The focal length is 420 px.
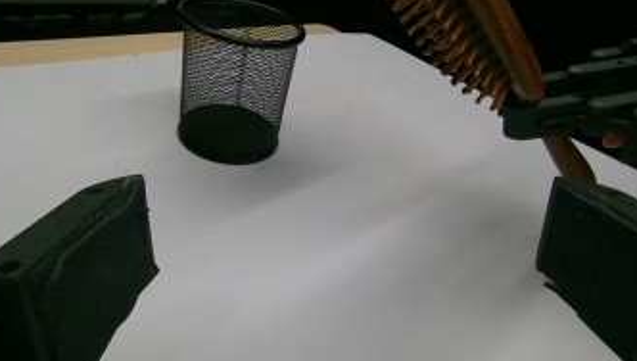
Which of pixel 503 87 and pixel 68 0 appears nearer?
pixel 503 87

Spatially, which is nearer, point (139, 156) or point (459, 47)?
point (459, 47)

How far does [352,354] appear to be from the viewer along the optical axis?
21.8 centimetres

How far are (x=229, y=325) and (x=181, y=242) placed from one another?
0.064 m

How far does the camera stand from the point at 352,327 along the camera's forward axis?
0.760 ft

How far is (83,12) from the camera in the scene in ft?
6.146

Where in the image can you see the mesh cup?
[235, 77]

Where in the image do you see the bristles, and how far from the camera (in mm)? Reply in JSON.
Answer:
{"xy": [434, 20], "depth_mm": 212}

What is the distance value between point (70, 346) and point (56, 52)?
46.3cm

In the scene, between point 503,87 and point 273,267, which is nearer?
point 503,87

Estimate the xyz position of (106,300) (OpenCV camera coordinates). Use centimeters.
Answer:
(-4.0, 2.2, 7.7)

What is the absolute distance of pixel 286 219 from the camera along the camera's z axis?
0.290 m

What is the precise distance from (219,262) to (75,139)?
15.3 centimetres

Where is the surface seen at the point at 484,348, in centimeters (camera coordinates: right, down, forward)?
(9.8, 9.9, 24.1)

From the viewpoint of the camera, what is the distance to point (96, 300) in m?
0.073

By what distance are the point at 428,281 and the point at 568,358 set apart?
3.68 inches

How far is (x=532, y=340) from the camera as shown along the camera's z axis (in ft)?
0.833

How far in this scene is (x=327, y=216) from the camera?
11.91 inches

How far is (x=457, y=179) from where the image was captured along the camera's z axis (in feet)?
1.270
